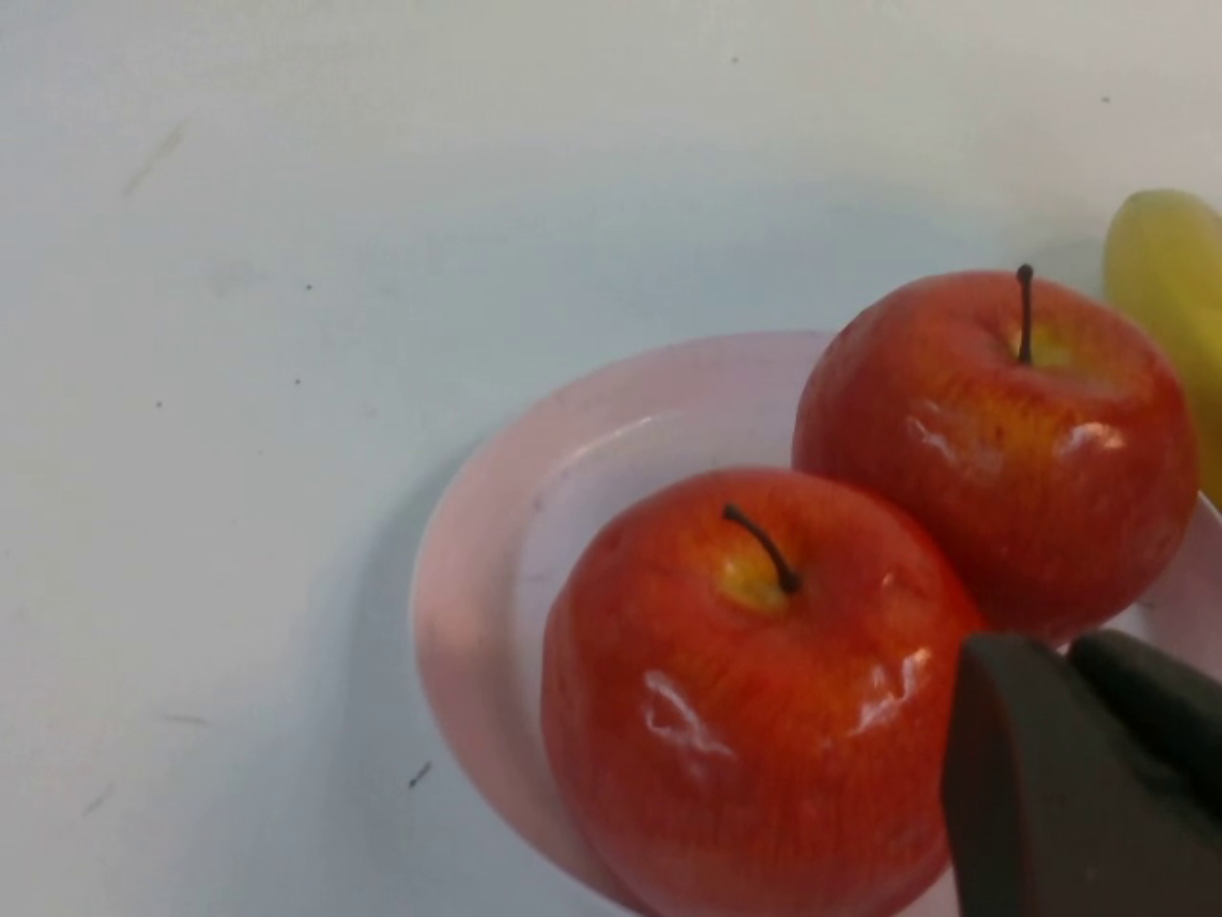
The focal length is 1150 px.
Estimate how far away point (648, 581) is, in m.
0.186
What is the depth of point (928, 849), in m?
0.178
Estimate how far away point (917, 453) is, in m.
0.215
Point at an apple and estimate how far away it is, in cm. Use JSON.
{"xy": [1003, 405], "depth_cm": 21.1}
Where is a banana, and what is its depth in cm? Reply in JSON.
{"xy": [1165, 234], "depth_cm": 32.7}
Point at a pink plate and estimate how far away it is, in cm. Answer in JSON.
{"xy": [663, 415], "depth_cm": 32.0}
